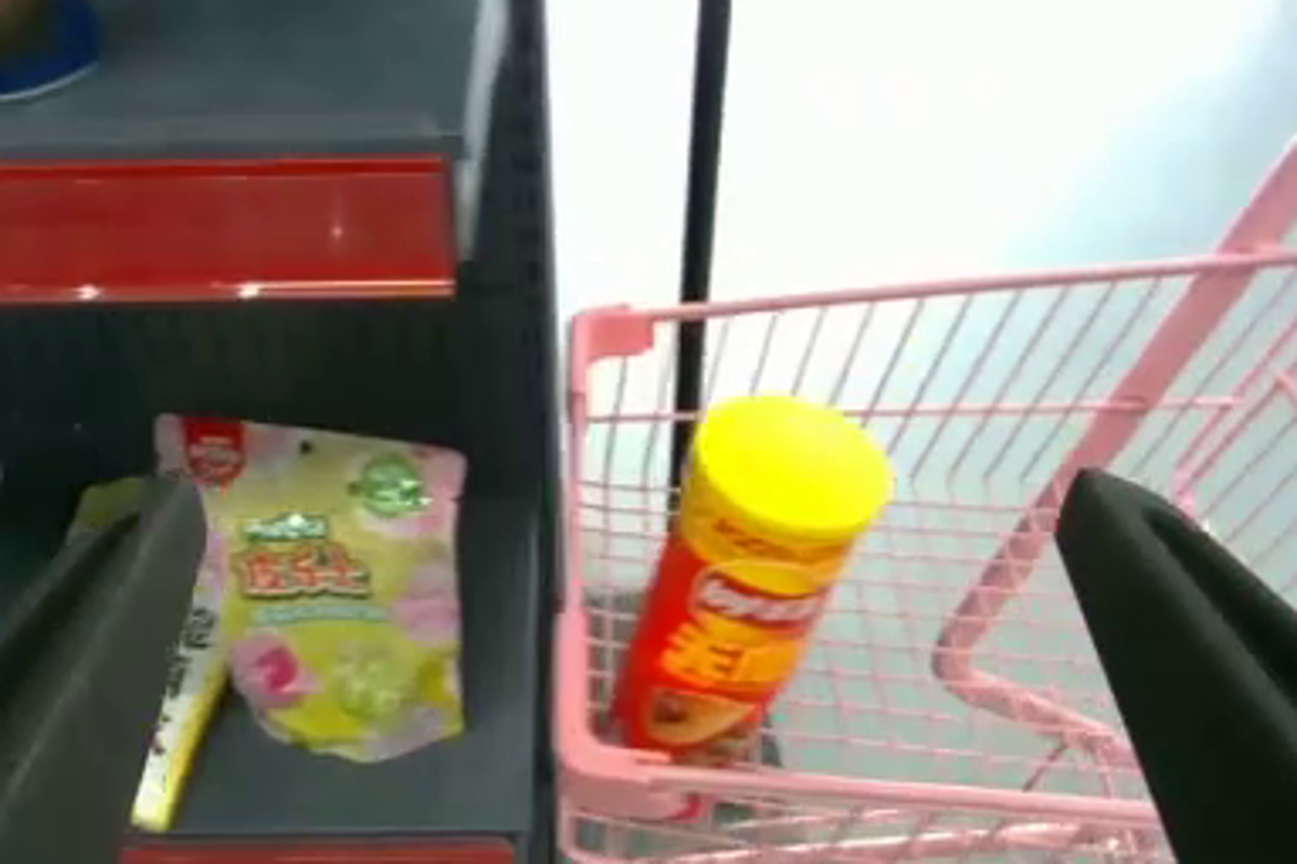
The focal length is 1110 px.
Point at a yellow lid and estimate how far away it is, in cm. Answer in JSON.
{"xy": [790, 462], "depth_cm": 38.9}
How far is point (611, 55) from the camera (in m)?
2.443
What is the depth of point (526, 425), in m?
0.788
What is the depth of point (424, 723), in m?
0.667
